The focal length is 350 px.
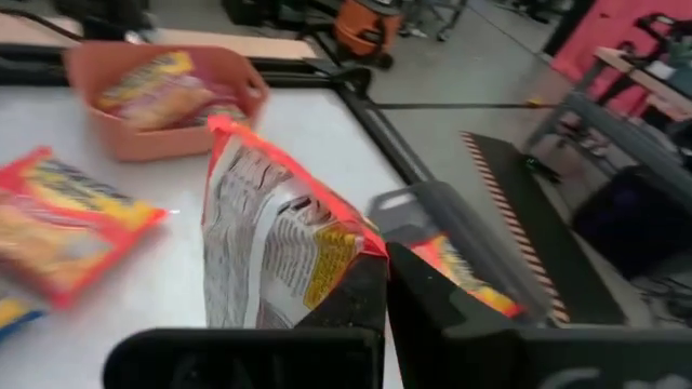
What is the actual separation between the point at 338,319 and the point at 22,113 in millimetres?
522

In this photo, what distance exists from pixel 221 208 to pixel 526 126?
3254 mm

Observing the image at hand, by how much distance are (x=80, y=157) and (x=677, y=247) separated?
237.9 centimetres

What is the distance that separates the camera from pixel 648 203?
1.79 metres

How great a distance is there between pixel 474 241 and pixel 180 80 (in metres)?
0.40

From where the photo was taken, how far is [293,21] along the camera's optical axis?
9.044ft

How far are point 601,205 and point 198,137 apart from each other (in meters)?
2.26

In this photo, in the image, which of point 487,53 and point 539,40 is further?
point 539,40

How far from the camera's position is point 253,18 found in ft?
8.56

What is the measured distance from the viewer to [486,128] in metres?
2.69

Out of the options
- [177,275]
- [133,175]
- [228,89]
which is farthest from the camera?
[228,89]

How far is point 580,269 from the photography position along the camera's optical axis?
1.87 metres

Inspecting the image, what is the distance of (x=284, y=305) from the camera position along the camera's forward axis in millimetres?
119

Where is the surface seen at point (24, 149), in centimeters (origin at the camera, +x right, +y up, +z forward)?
(-34.6, 4.9, 37.3)

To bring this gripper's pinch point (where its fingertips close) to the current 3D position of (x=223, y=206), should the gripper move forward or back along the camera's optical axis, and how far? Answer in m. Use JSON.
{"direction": "forward", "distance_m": 0.029}

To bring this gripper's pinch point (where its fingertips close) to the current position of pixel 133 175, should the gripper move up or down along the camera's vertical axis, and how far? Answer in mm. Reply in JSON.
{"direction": "up", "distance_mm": 41}

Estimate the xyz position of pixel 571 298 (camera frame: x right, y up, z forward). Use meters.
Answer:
(1.090, -0.501, 1.692)

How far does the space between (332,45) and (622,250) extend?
7.742ft

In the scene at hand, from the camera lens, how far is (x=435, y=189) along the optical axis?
1.483 ft

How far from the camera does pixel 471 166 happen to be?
223.7 cm

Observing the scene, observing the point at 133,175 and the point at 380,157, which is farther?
the point at 380,157

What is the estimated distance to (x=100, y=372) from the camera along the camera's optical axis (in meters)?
0.27

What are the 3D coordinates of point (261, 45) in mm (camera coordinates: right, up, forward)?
(-171, 297, 693)

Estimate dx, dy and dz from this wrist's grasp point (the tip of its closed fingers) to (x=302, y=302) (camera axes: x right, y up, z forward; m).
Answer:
(-0.025, -0.016, 0.005)

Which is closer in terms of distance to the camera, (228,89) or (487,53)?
(228,89)

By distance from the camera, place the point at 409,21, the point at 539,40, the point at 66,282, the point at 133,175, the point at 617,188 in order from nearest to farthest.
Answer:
the point at 66,282 < the point at 133,175 < the point at 617,188 < the point at 409,21 < the point at 539,40

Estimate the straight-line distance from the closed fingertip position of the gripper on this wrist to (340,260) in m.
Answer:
0.01
